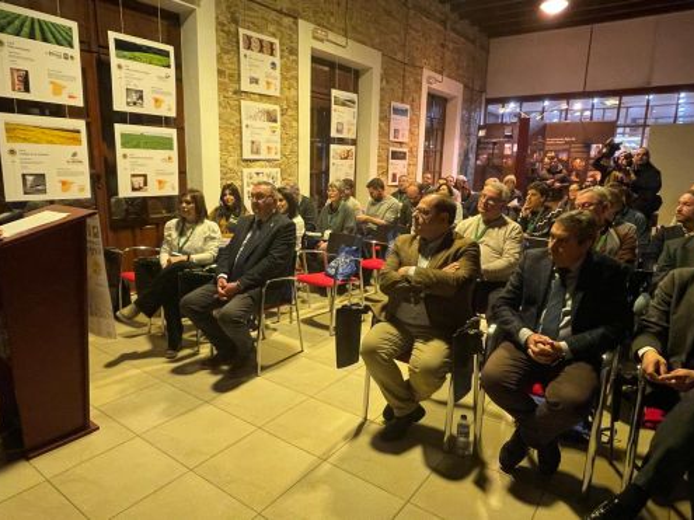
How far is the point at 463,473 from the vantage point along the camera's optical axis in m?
2.14

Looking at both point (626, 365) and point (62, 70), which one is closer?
point (626, 365)

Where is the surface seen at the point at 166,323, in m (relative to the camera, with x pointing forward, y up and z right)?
(3.41, -0.49, -1.42)

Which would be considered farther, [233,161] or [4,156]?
[233,161]

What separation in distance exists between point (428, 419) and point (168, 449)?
1.43 metres

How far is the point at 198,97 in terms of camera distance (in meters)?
4.78

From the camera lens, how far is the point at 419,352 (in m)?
2.32

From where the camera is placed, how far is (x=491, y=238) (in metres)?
3.18

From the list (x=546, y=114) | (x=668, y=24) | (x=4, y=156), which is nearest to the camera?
(x=4, y=156)

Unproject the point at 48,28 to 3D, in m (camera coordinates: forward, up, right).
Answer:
(3.60, 1.94, -2.51)

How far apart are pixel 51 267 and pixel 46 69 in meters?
2.62

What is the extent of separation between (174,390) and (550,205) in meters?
3.50

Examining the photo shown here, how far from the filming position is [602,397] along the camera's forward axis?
189 cm

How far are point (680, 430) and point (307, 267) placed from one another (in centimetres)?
385

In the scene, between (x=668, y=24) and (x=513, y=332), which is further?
(x=668, y=24)

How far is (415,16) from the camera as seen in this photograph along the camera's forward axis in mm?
8092

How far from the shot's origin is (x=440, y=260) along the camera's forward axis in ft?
7.84

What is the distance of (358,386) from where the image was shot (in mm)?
2999

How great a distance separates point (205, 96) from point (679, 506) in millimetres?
5009

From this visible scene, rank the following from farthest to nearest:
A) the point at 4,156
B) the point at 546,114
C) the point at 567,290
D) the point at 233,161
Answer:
the point at 546,114 > the point at 233,161 > the point at 4,156 > the point at 567,290

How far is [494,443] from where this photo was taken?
2408mm

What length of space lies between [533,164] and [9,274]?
31.9 feet

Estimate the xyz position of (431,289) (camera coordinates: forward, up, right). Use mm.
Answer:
(2276, -148, 420)
